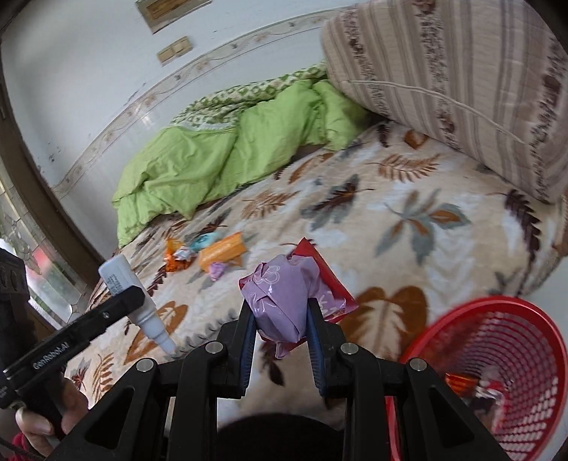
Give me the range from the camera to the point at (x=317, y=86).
72.4 cm

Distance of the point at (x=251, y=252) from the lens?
43.6 cm

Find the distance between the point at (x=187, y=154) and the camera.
72.5 cm

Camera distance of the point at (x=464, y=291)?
19.7 cm

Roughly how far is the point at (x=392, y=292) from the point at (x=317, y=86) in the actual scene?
77.1 cm

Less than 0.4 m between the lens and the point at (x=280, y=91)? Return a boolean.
False

